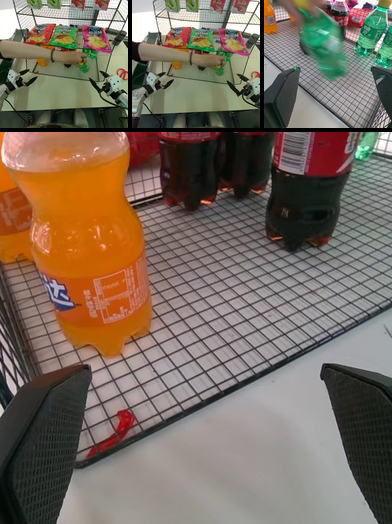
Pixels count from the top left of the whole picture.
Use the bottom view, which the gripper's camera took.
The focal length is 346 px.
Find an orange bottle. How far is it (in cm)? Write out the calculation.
Position in the image: (85, 262)
Edge pixels: (30, 249), (143, 230)
Size in pixels = √((143 − 30)² + (249 − 230)²) = 115 px
Real size ≈ 6.2 cm
Depth = focal length × real size ÷ size in pixels = 346 × 6.2 ÷ 115 = 18.7 cm
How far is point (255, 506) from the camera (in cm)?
15.9
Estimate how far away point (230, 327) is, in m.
0.241
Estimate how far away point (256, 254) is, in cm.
30.2
